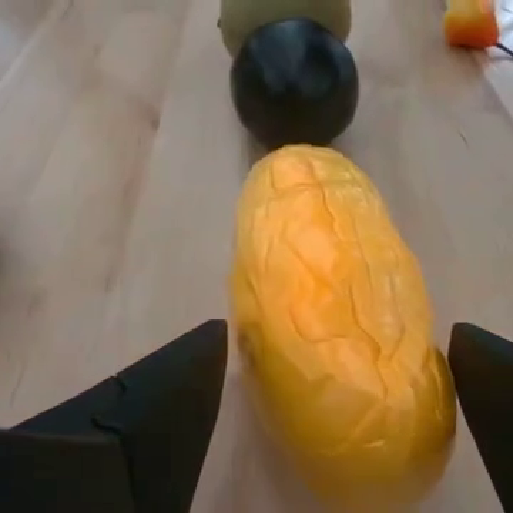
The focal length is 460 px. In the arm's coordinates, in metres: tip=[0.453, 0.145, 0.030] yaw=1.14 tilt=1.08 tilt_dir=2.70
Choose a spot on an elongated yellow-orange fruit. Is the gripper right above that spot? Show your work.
Elongated yellow-orange fruit: pixel (337, 328)
Spot straight below the gripper: (349, 338)
Offset right in the image ≈ -0.004 m
Offset up in the image ≈ -0.006 m (as if seen from straight overhead; perspective puts the point's pixel above the landing spot)
Image right, in the arm's axes = (cos(yaw), sin(yaw)) = (cos(1.14), sin(1.14)) = (0.418, 0.909)
Image up, in the arm's axes = (-sin(yaw), cos(yaw)) = (-0.909, 0.418)
Move = offset right · image right + offset up · image up = -0.004 · (0.418, 0.909) + (-0.006) · (-0.909, 0.418) = (0.004, -0.006) m
New position = tip + move = (0.453, 0.145) + (0.004, -0.006) = (0.457, 0.139) m
Length of the move = √(0.004² + (-0.006)²) = 0.007 m
Lined up (within 0.02 m)? 0.007 < 0.02, so yes
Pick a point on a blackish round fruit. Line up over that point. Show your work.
Blackish round fruit: pixel (295, 83)
Spot straight below the gripper: (349, 338)
Offset right in the image ≈ -0.014 m
Offset up in the image ≈ 0.121 m
Image right, in the arm's axes = (cos(yaw), sin(yaw)) = (cos(1.14), sin(1.14)) = (0.418, 0.909)
Image up, in the arm's axes = (-sin(yaw), cos(yaw)) = (-0.909, 0.418)
Move = offset right · image right + offset up · image up = -0.014 · (0.418, 0.909) + 0.121 · (-0.909, 0.418) = (-0.116, 0.038) m
New position = tip + move = (0.453, 0.145) + (-0.116, 0.038) = (0.337, 0.183) m
Length of the move = √((-0.116)² + 0.038²) = 0.122 m
Already lined up (within 0.02 m)? 0.122 ≥ 0.02, so no
